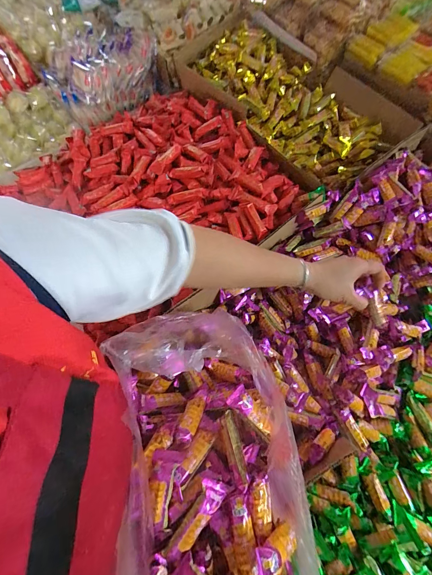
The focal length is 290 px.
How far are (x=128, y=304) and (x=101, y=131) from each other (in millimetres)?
568

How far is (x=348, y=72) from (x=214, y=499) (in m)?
0.892

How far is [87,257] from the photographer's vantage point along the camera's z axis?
0.241 metres

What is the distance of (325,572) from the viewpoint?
0.389 m

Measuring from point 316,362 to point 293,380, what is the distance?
71 millimetres

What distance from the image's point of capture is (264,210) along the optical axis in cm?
57.8

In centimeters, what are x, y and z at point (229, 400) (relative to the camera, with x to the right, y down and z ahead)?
(1.5, 13.3, 35.8)

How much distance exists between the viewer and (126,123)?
26.02 inches

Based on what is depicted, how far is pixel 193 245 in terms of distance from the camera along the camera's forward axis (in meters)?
0.361

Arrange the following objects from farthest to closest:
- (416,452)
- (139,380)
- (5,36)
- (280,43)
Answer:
(5,36) > (280,43) > (416,452) > (139,380)

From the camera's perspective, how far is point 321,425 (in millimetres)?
475

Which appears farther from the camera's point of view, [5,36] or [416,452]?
[5,36]

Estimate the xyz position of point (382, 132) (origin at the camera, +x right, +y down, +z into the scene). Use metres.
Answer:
(0.407, -0.382, 0.716)

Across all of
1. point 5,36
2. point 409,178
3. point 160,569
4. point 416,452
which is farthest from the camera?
point 5,36

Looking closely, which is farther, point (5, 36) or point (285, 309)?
point (5, 36)

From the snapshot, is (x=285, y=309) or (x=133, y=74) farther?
(x=133, y=74)

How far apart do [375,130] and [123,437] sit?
80.9cm

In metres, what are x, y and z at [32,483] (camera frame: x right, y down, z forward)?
(-0.121, 0.129, 0.198)

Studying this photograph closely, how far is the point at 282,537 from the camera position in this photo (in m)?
0.310

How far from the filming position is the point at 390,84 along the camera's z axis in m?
0.666

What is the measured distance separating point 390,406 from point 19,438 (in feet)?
1.773

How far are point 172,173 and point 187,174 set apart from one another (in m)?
0.033

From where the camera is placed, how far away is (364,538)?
0.443 meters
